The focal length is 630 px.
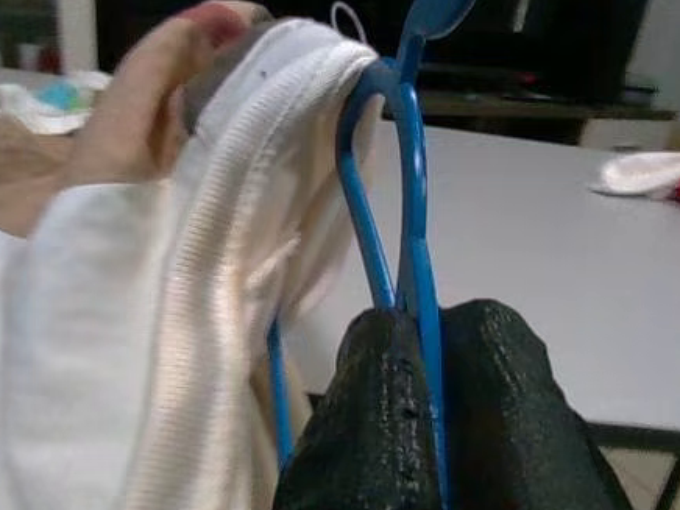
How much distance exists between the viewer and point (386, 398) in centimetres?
6.7

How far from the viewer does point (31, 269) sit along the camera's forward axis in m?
0.20

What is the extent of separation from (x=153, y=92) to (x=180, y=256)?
0.11 meters

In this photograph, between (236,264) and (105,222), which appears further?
(105,222)

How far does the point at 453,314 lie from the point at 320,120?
0.08 metres

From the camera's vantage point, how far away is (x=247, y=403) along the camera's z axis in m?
0.14

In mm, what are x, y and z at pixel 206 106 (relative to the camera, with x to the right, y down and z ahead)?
(-40, -44, 191)

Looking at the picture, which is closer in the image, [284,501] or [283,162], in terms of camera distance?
[284,501]

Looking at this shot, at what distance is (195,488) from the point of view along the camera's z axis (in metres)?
0.12

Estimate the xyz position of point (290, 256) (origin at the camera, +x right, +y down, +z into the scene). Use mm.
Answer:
(-13, 0, 166)

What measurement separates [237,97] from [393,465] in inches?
5.11

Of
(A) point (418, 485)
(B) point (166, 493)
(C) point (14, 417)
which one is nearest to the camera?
(A) point (418, 485)

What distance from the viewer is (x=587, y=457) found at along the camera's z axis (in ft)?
0.21

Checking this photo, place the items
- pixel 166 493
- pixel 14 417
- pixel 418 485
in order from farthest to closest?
pixel 14 417
pixel 166 493
pixel 418 485

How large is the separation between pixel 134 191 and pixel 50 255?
32mm

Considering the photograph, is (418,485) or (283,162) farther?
(283,162)

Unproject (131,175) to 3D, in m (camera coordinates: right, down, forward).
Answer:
(-0.069, -0.026, 0.213)

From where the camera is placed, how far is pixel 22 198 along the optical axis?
0.846 ft

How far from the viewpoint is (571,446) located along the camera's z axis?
0.06 meters

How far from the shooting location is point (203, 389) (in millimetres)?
137

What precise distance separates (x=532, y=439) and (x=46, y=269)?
0.583ft

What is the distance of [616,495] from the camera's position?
0.06 m

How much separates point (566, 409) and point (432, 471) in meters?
0.02
